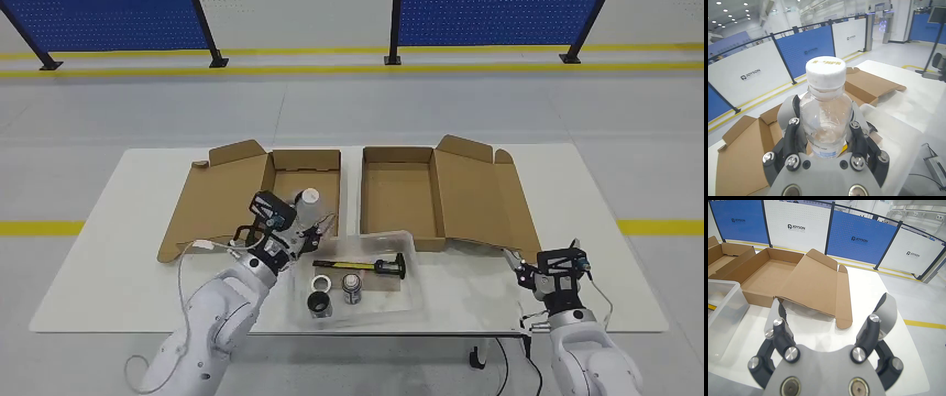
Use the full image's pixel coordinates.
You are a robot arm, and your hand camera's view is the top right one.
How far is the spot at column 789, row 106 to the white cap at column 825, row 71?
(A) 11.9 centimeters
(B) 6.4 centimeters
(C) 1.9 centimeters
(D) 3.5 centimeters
(B) 6.4 centimeters

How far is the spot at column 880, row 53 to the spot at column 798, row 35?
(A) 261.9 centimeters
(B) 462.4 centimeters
(A) 261.9 centimeters

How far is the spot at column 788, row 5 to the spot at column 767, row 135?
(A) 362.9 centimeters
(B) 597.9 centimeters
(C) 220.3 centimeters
(A) 362.9 centimeters

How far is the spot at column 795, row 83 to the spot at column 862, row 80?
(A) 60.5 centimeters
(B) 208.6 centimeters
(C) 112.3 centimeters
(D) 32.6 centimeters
(B) 208.6 centimeters

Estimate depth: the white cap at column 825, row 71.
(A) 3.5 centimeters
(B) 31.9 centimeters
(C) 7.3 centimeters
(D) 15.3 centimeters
(C) 7.3 centimeters

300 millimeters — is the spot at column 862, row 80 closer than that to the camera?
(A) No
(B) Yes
(A) No

